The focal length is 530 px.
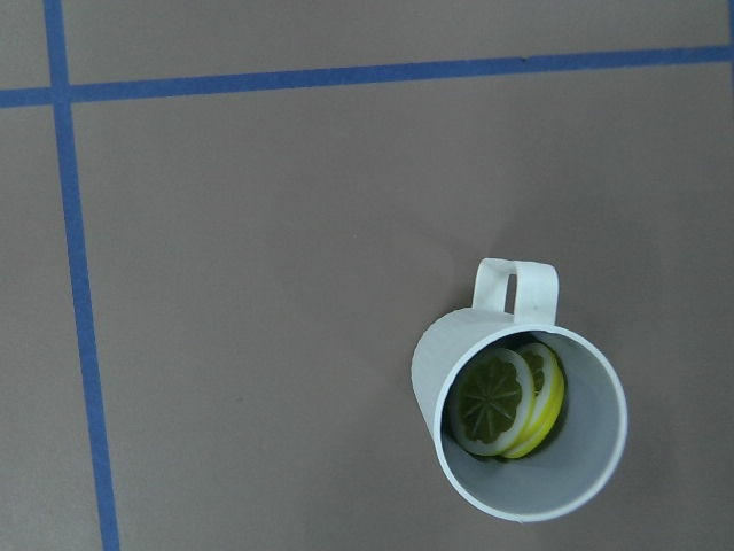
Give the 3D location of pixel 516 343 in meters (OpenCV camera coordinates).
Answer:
(0.078, 0.034, 0.278)

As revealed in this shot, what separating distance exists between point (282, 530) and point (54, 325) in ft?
0.584

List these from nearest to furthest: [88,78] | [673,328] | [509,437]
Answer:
[509,437]
[88,78]
[673,328]

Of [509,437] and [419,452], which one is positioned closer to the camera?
[509,437]

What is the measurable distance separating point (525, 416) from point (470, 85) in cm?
18.6

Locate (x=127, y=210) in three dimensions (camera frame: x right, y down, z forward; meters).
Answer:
(-0.136, -0.039, 0.303)

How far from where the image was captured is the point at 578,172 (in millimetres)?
315

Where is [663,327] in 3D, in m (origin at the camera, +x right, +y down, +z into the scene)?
(0.178, 0.030, 0.321)

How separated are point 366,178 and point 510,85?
3.94 inches

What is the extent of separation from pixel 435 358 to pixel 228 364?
0.126 m

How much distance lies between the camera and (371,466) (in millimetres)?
316

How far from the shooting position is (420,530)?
0.320 metres

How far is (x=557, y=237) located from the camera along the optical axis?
0.315 meters

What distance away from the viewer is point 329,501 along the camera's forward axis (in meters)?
0.316

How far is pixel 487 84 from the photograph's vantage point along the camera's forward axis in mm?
310

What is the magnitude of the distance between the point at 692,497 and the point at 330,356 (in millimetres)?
239

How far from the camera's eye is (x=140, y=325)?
0.306 metres

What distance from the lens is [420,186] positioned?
1.018 feet

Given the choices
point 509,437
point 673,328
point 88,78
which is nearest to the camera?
point 509,437

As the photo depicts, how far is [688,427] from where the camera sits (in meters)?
0.324

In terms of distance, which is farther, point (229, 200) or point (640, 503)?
point (640, 503)

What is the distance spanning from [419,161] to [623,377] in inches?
7.02

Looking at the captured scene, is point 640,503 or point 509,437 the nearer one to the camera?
point 509,437
